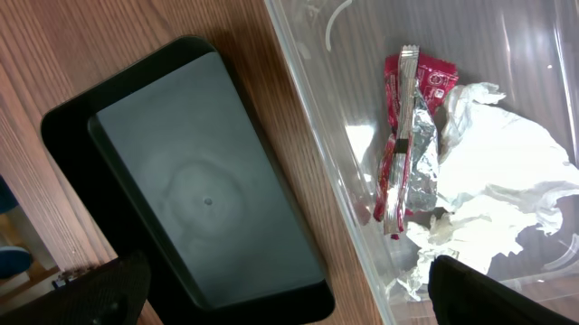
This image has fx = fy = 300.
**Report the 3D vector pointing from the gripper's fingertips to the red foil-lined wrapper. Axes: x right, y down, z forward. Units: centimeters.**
7.6, -5.2, 9.7

